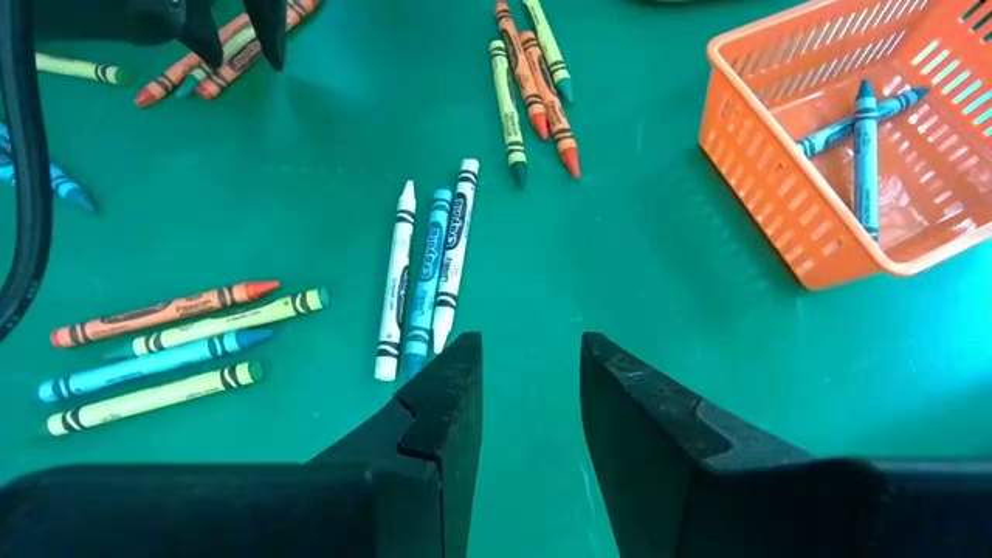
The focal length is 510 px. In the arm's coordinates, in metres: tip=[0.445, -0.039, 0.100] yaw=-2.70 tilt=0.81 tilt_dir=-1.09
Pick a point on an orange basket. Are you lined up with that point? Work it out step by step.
Orange basket: pixel (783, 140)
Where the gripper would land if lowered vertically: (531, 430)
Error right in the image ≈ 0.093 m
Error up in the image ≈ 0.092 m
Image right, in the arm's axes = (cos(yaw), sin(yaw)) = (cos(-2.70), sin(-2.70)) = (-0.904, -0.427)
Image up, in the arm's axes = (-sin(yaw), cos(yaw)) = (0.427, -0.904)
Move = error right × image right + error up × image up = 0.093 × (-0.904, -0.427) + 0.092 × (0.427, -0.904) = (-0.045, -0.123) m
New position = tip + move = (0.445, -0.039) + (-0.045, -0.123) = (0.400, -0.162) m
Distance to move = √((-0.045)² + (-0.123)²) = 0.131 m
Lined up (within 0.02 m)? 0.131 ≥ 0.02, so no
